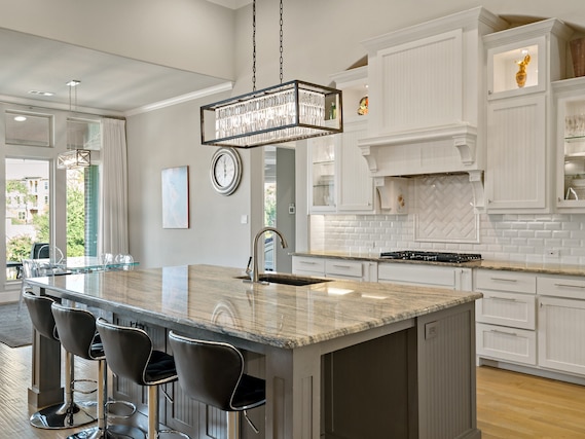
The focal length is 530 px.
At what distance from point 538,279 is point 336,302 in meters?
2.22

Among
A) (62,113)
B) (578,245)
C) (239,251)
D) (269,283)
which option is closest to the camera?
(269,283)

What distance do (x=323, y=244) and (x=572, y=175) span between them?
9.74 ft

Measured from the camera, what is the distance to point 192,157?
7.94 metres

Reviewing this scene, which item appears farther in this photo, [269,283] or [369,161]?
[369,161]

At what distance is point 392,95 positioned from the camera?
5048mm

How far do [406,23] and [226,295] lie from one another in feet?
12.0

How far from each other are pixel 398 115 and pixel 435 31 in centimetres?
80

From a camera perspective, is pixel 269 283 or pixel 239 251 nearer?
pixel 269 283

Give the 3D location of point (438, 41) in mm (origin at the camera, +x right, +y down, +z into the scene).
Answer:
(1297, -1581, 4698)

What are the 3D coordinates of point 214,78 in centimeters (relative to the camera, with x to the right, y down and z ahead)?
(-103, -185, 698)

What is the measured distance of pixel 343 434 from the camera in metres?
2.88

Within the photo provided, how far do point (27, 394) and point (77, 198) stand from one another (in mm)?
5469

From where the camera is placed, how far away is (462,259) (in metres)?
4.76

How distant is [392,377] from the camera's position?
8.71ft

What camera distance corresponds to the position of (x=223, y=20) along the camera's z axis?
6991mm

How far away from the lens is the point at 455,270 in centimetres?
456

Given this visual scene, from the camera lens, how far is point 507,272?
169 inches

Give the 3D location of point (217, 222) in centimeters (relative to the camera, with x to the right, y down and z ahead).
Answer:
(-107, 4, 753)

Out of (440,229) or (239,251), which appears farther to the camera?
(239,251)

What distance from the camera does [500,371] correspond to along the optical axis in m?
4.45

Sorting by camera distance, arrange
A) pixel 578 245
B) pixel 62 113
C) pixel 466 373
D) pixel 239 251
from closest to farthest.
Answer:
1. pixel 466 373
2. pixel 578 245
3. pixel 239 251
4. pixel 62 113

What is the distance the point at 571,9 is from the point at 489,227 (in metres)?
1.95
